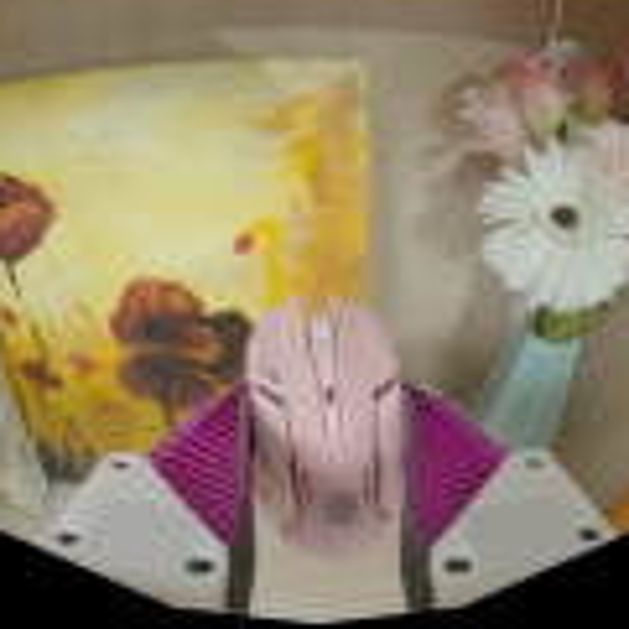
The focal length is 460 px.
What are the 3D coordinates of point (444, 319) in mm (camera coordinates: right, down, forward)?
(138, 9, 475)

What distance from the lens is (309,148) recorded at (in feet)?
0.961

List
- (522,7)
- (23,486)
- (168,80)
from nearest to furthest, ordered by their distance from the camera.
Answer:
(168,80) → (522,7) → (23,486)

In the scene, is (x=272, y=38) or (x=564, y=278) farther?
(x=272, y=38)

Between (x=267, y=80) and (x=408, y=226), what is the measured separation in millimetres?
191

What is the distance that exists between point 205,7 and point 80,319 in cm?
26.4

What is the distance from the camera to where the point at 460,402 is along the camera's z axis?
52.4cm

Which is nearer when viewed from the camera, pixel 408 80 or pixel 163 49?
pixel 163 49

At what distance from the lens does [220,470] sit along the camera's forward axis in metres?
0.109

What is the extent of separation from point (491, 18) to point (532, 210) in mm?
175

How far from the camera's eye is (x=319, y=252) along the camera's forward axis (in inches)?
12.85

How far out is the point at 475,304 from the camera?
0.469 m

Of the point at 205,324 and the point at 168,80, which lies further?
the point at 205,324

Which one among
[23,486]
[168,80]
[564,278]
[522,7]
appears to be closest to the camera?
[564,278]

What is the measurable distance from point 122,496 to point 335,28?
12.92 inches

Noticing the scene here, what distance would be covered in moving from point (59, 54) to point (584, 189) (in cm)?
39.9

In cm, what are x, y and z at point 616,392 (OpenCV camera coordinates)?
(28.6, 9.3, 36.5)

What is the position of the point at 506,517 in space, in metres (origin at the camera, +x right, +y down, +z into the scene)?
(0.040, 0.046, 0.084)

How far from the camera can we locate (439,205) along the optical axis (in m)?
0.393

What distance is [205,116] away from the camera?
0.278m

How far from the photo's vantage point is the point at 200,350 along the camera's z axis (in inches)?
13.99

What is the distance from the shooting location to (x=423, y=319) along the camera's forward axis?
470 millimetres

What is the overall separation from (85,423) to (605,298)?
43.4 centimetres
